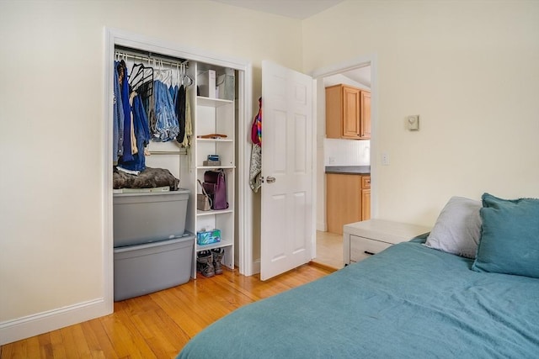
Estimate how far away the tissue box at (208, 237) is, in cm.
320.8
